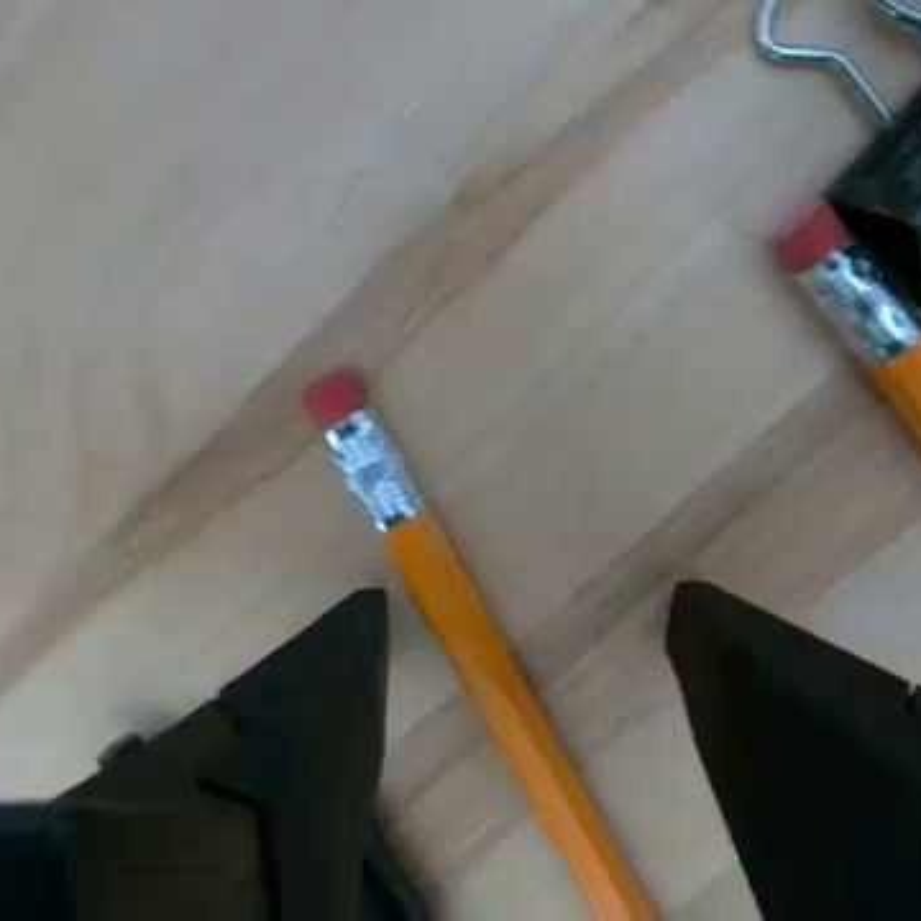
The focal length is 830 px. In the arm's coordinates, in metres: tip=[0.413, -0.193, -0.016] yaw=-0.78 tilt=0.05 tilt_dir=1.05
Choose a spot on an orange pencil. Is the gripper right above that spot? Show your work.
Orange pencil: pixel (443, 576)
Spot straight below the gripper: (528, 613)
Offset right in the image ~ -0.011 m
Offset up in the image ~ 0.012 m
Image right, in the arm's axes = (cos(yaw), sin(yaw)) = (cos(-0.78), sin(-0.78)) = (0.711, -0.703)
Image up, in the arm's axes = (-sin(yaw), cos(yaw)) = (0.703, 0.711)
Move = offset right * image right + offset up * image up = -0.011 * (0.711, -0.703) + 0.012 * (0.703, 0.711) = (0.001, 0.016) m
Target = tip + move = (0.413, -0.193) + (0.001, 0.016) = (0.414, -0.177) m
Distance to move = sqrt(0.001**2 + 0.016**2) = 0.016 m
Lined up (within 0.02 m)? 0.016 < 0.02, so yes
